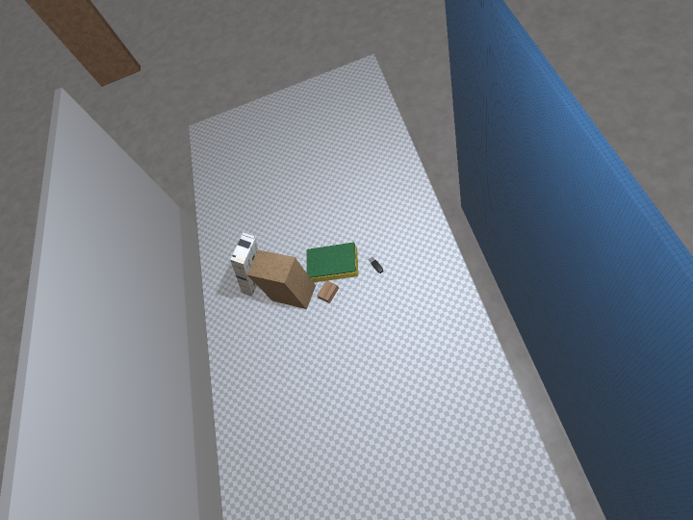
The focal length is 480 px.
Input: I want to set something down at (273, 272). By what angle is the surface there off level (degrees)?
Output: 0
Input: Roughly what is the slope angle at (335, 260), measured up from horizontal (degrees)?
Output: 0
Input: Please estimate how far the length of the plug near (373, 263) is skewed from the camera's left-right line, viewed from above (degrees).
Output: 57
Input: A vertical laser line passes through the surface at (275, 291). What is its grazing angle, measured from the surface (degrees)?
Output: 0
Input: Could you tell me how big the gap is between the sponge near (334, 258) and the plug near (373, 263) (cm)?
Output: 2.4
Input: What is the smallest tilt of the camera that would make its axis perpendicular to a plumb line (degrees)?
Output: 58
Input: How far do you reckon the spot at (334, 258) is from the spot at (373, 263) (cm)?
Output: 8.6
